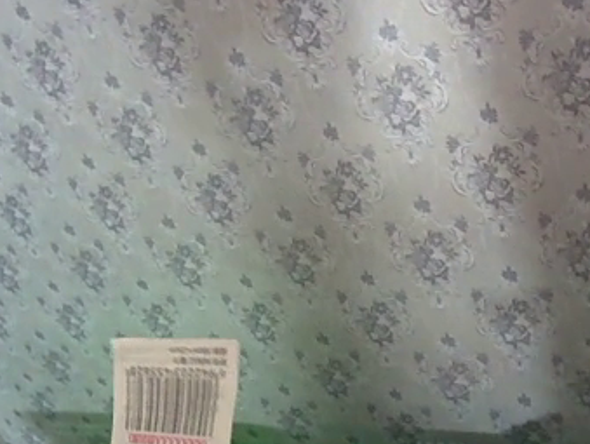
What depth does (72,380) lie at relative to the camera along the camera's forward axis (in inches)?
31.10

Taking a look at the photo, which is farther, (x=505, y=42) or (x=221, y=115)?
(x=221, y=115)

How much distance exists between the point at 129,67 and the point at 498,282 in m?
0.334

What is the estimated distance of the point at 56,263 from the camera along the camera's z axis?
696 millimetres

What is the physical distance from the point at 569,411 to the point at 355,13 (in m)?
0.368

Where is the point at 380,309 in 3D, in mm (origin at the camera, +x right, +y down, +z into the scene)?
(73, 75, 576)

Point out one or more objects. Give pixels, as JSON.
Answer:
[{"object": "white barcode label", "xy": [171, 415]}]

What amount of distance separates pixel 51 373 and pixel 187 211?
0.334 m

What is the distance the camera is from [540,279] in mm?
505

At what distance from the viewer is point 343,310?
0.590 m

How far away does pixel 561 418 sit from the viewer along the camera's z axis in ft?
1.844

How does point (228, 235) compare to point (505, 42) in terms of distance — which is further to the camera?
point (228, 235)

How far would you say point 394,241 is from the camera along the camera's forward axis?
53.7 cm

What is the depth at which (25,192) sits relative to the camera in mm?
660

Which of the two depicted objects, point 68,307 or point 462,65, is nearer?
point 462,65

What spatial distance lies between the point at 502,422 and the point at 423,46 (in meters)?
0.338

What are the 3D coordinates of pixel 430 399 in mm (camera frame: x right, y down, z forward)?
(124, 162, 606)

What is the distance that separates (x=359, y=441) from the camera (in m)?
0.666
